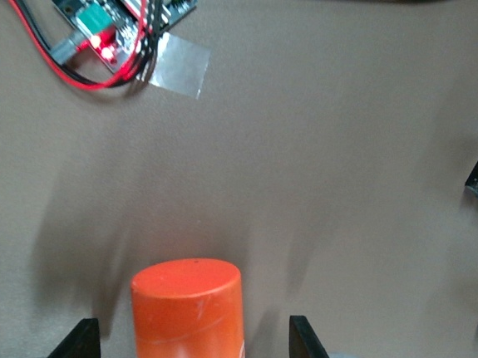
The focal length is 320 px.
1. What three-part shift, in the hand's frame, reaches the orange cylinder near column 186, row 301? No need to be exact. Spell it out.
zero centimetres to the left / three centimetres up / four centimetres back
